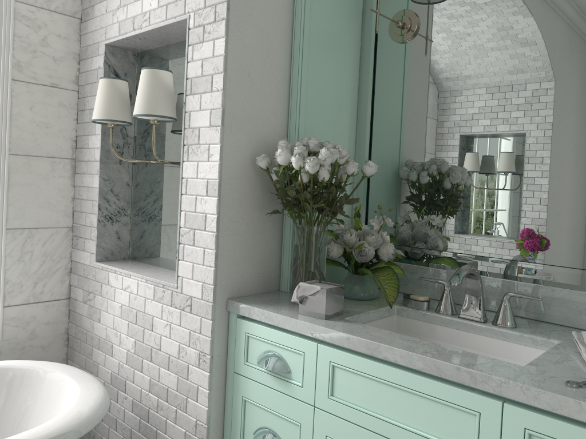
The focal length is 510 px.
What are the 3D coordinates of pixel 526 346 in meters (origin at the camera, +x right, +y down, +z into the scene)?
(0.78, 0.49, 1.69)

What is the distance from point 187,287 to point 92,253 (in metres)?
0.82

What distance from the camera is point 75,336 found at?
8.80 ft

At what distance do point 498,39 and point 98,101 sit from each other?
174 cm

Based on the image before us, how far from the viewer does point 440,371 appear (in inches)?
53.8

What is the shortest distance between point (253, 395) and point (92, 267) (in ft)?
3.85

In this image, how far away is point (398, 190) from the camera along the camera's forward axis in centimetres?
229

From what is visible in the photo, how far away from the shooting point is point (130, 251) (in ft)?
8.77

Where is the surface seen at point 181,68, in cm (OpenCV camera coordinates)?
(-53, -61, 239)

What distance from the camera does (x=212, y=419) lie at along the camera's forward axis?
194cm

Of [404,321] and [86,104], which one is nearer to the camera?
[404,321]

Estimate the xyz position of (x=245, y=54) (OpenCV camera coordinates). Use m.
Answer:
(-0.19, -0.56, 1.97)

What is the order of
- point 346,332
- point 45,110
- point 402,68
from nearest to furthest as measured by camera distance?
point 346,332, point 402,68, point 45,110

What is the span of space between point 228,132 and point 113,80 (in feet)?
2.48

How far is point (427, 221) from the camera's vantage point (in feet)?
7.20

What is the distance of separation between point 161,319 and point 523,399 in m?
1.45

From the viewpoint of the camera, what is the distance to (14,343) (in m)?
2.54

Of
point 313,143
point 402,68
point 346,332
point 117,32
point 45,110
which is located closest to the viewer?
point 346,332

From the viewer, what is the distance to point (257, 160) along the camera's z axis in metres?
1.97

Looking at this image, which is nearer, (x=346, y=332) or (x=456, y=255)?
(x=346, y=332)

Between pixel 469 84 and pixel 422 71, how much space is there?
0.75 ft

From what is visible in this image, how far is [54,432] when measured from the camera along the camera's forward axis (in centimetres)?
165

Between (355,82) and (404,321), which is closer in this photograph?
(404,321)
